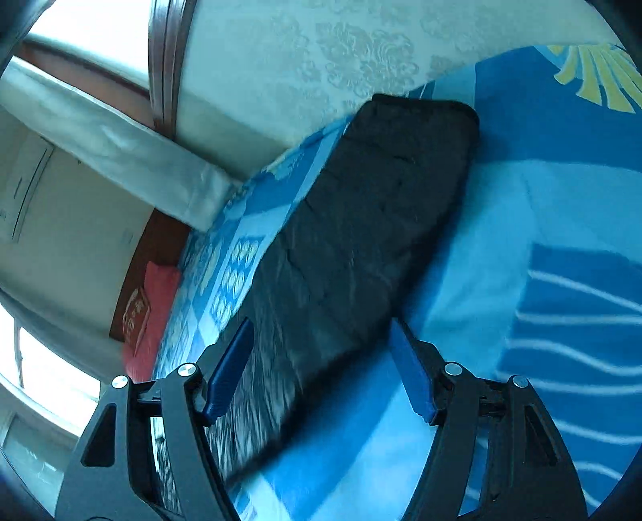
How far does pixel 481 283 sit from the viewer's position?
85 millimetres

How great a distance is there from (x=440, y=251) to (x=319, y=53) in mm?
242

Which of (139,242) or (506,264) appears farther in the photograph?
(139,242)

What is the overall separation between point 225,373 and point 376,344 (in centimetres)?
7.0

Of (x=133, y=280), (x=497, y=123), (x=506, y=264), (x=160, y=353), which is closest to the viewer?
(x=506, y=264)

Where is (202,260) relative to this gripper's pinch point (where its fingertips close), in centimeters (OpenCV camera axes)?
(-35.0, -3.3, 53.6)

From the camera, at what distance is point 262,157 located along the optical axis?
0.421 metres

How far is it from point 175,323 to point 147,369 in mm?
654

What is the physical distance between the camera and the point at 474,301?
3.32 inches

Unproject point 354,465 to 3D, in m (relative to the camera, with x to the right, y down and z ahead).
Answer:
(0.016, 0.097, 0.084)

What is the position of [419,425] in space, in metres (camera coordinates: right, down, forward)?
(0.039, 0.066, 0.076)

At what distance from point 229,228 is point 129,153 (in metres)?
0.281

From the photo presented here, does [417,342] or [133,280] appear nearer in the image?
[417,342]

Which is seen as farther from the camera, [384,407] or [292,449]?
[292,449]

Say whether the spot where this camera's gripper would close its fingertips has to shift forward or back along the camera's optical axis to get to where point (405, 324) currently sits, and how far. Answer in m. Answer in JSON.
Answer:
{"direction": "back", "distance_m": 0.032}

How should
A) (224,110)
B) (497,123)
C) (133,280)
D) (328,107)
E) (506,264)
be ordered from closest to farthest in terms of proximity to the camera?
(506,264)
(497,123)
(328,107)
(224,110)
(133,280)

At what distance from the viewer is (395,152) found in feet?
0.470

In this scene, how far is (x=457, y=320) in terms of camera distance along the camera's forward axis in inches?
3.43

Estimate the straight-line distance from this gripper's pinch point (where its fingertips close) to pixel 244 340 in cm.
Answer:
4.6

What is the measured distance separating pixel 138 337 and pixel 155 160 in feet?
3.710

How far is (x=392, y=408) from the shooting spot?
89 millimetres

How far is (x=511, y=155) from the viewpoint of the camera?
3.56 inches

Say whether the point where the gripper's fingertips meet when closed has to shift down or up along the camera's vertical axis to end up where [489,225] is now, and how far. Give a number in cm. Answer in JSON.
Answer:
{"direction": "up", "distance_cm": 5.2}

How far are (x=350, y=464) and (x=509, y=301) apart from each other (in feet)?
0.330

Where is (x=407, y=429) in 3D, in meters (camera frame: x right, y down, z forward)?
(0.035, 0.069, 0.078)

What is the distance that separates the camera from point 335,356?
11.1 cm

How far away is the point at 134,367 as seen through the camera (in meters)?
1.004
